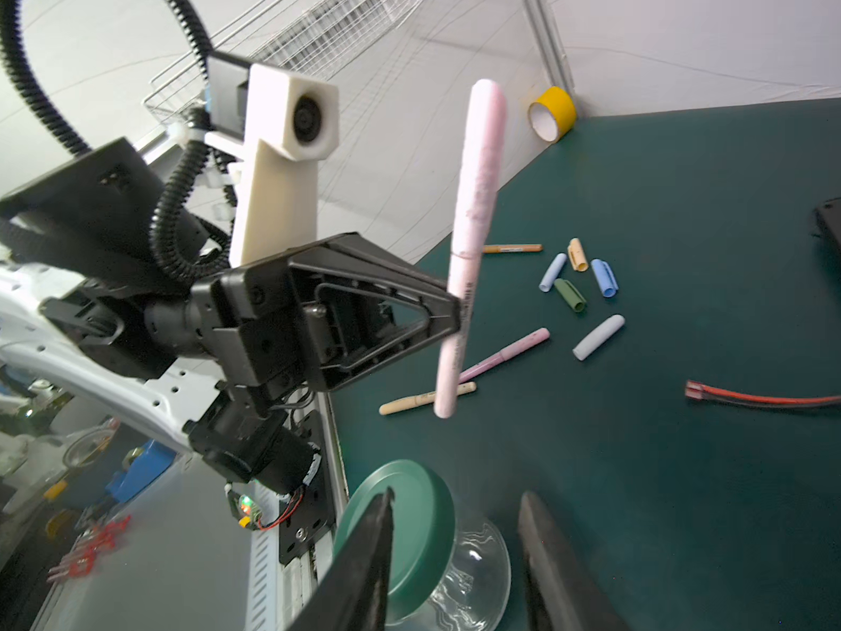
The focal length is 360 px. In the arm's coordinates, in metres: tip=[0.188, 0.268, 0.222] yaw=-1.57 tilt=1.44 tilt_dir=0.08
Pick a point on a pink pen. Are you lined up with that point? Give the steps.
Pink pen: at (471, 220)
Going straight down, the gripper lands: below the image
Error right in the image ≈ 0.026 m
Error up in the image ≈ 0.085 m
Image right, in the arm's axes = (cos(yaw), sin(yaw)) = (cos(-1.57), sin(-1.57)) = (0.001, -1.000)
Image up, in the arm's axes = (-sin(yaw), cos(yaw)) = (1.000, 0.001)
Move = error right × image right + error up × image up = 0.026 × (0.001, -1.000) + 0.085 × (1.000, 0.001) = (0.085, -0.026) m
New position = tip + move = (0.188, 0.268) + (0.085, -0.026) = (0.273, 0.242) m
Distance to move = √(0.085² + (-0.026)²) = 0.089 m
Lined up (within 0.02 m)? 0.089 ≥ 0.02, so no
